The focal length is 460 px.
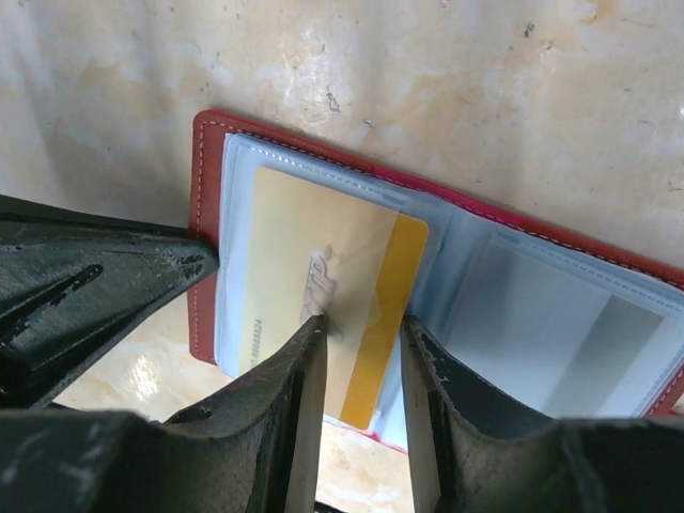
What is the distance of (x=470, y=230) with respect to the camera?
0.123m

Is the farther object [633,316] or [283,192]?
[283,192]

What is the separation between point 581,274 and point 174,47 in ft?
0.444

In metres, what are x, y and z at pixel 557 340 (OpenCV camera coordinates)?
(0.060, 0.023, 0.123)

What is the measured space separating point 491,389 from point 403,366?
5.2 cm

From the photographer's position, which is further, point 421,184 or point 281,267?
point 281,267

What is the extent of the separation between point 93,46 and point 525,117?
0.457 feet

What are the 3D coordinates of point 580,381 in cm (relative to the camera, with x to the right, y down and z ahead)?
(6.8, 3.5, 12.5)

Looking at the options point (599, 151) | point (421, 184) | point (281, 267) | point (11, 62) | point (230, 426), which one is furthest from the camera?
point (11, 62)

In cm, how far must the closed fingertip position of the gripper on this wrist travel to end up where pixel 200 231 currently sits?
6.6

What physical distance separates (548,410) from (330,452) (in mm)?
99

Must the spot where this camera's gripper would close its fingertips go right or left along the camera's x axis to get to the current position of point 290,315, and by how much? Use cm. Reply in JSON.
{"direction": "left", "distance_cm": 2.5}

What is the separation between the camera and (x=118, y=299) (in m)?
0.155

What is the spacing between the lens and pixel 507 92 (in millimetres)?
111

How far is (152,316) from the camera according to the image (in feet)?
0.674

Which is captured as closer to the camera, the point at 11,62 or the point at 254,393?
the point at 254,393

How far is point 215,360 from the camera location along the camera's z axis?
0.191 metres

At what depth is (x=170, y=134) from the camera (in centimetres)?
15.9

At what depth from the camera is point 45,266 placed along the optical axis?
140 millimetres

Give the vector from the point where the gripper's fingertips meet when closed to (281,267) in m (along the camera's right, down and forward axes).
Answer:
(-0.027, -0.018, 0.003)

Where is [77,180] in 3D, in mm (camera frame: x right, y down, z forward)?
(-103, -30, 187)

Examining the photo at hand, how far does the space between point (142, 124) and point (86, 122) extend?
27mm

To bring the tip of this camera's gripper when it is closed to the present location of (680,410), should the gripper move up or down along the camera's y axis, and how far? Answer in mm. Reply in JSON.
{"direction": "down", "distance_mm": 23}

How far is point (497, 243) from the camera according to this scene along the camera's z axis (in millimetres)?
120

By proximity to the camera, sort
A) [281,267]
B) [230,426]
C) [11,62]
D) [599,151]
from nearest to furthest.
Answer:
[230,426], [599,151], [281,267], [11,62]

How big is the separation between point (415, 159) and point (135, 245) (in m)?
0.090

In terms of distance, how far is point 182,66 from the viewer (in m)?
0.147
